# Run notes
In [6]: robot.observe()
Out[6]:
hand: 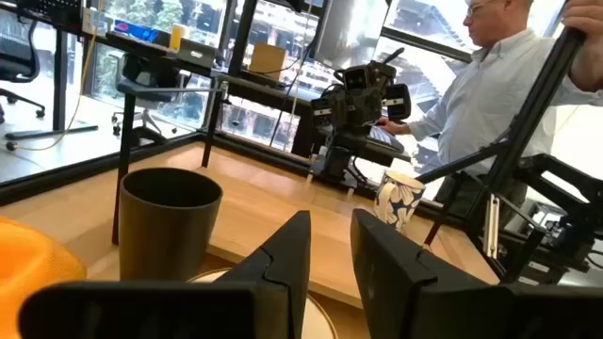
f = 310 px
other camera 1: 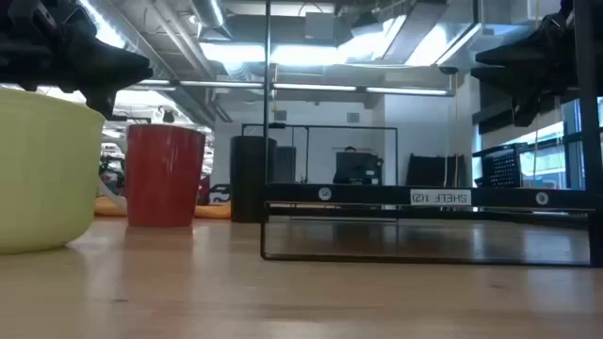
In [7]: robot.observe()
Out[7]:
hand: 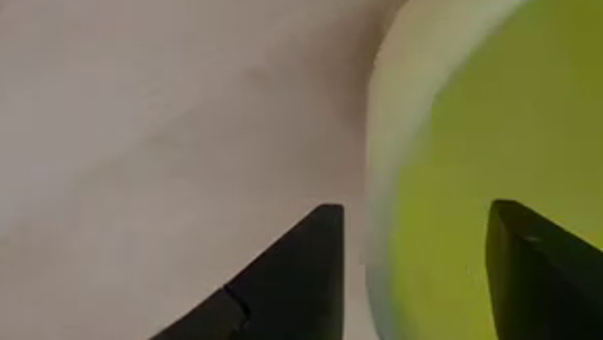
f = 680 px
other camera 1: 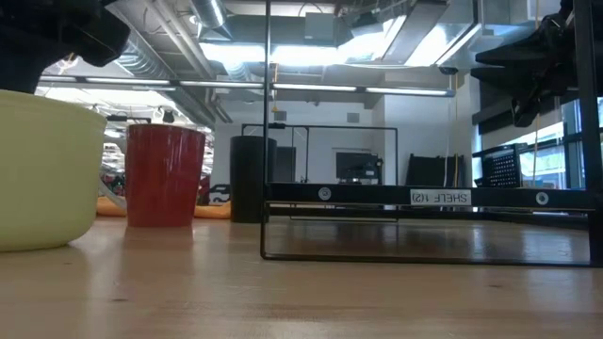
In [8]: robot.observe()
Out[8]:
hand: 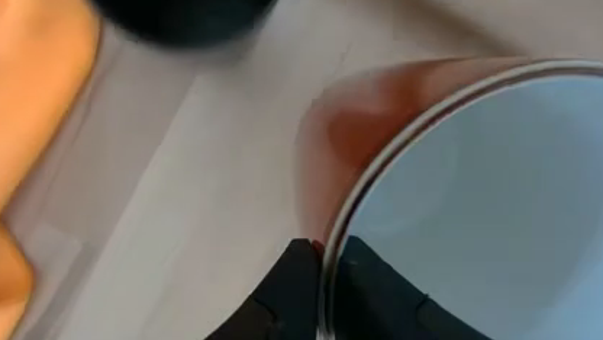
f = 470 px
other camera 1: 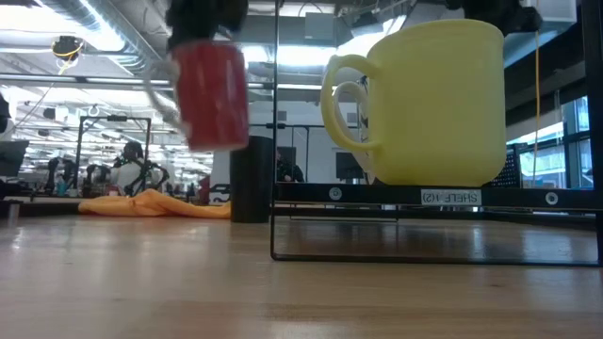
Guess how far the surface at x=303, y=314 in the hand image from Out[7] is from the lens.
73 mm
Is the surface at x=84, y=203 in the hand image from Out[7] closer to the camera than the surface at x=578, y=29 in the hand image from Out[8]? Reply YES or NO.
YES
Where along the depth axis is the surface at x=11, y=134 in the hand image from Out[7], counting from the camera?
175 mm
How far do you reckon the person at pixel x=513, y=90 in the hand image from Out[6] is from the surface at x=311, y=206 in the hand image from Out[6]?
681 mm
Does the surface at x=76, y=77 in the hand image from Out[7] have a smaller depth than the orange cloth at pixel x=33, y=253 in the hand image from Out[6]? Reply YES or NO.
YES
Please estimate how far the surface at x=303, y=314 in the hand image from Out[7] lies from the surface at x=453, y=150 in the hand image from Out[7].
102 mm
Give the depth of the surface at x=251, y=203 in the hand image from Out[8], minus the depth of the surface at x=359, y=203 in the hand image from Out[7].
122 mm
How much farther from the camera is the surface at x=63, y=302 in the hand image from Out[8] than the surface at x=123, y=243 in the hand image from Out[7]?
107 mm
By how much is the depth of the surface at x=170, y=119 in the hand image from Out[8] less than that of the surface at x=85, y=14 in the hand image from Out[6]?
1586 mm
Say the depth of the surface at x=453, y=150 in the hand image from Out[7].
166 mm
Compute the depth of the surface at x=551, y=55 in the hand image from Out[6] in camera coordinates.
653 mm
